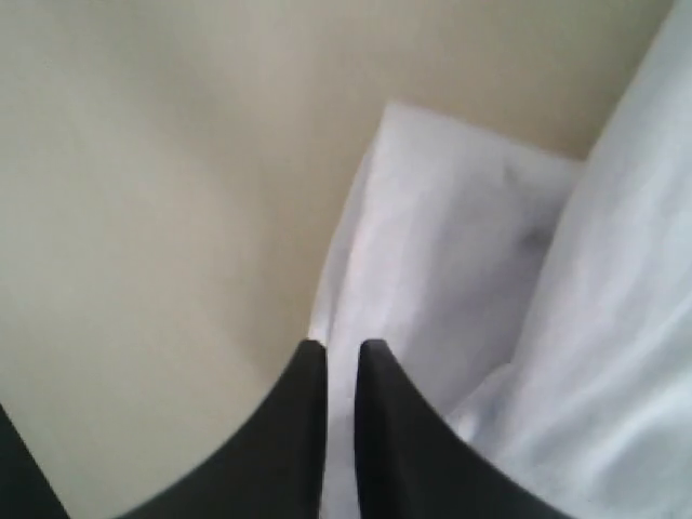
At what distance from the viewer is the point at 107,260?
17.3 centimetres

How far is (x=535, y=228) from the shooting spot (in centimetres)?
12.6

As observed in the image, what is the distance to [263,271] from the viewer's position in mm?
155

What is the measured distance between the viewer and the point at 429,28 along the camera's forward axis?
12.7cm

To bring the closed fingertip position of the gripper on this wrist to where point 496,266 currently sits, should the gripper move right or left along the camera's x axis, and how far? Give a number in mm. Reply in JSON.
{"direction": "right", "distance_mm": 38}

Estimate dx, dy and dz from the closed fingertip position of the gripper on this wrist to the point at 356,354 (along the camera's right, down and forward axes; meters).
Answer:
(0.004, 0.000, 0.024)

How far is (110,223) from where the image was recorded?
0.557 ft

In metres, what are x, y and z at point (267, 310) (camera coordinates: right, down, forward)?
(-0.022, 0.022, 0.156)

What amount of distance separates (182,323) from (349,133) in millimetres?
80

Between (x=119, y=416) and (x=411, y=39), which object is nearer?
(x=411, y=39)

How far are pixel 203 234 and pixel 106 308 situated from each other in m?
0.047

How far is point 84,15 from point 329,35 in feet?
0.256

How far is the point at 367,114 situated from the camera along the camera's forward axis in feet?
0.448

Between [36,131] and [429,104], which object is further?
[36,131]

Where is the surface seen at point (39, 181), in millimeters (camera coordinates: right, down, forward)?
(-100, -18, 177)

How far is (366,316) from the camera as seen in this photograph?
0.463 ft

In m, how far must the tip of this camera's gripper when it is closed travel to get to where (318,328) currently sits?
0.031

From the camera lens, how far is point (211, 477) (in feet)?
0.221

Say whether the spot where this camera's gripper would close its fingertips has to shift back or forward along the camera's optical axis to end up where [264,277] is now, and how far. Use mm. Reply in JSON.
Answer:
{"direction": "forward", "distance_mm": 35}

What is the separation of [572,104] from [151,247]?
12.4 centimetres

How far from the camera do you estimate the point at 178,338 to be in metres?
0.168

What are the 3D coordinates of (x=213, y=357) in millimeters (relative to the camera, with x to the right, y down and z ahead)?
(-40, 37, 165)

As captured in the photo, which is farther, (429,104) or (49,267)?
(49,267)

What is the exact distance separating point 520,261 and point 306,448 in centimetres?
7.5

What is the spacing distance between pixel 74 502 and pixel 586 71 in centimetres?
21.3
